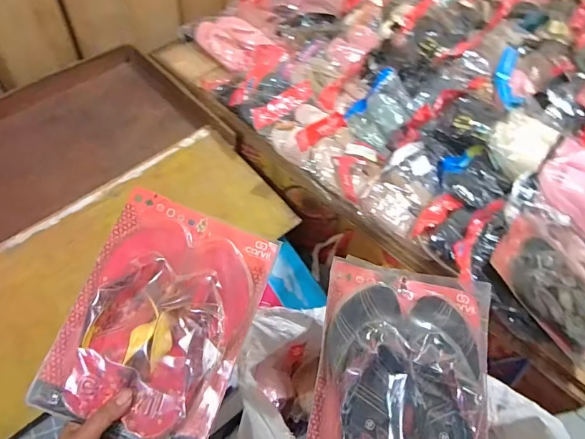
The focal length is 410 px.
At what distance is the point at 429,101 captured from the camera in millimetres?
1203

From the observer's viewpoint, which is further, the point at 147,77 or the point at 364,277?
the point at 147,77

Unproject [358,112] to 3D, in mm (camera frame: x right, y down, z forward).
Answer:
(177, -295, 1199)

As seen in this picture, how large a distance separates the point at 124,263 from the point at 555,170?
1.09 meters

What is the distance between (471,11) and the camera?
154.9 centimetres

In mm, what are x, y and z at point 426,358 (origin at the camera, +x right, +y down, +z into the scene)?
(152, 161, 482)

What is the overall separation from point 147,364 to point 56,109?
981 millimetres

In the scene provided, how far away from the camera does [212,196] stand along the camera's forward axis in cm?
111.0

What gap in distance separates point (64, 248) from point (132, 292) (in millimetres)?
548

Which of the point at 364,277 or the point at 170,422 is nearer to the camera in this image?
the point at 170,422

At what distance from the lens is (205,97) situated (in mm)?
1232

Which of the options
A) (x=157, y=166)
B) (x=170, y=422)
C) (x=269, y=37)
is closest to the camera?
(x=170, y=422)

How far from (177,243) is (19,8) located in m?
1.03

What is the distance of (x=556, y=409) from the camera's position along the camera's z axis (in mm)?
919

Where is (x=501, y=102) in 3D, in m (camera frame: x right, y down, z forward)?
(0.562, -0.313, 1.220)

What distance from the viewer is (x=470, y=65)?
4.293 feet

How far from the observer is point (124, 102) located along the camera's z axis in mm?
1192

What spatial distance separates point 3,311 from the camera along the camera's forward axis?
794mm

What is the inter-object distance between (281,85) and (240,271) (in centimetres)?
82.9

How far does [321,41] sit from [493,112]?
0.56m

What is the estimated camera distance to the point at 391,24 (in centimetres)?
137.8

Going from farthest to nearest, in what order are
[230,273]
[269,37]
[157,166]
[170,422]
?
[269,37] → [157,166] → [230,273] → [170,422]
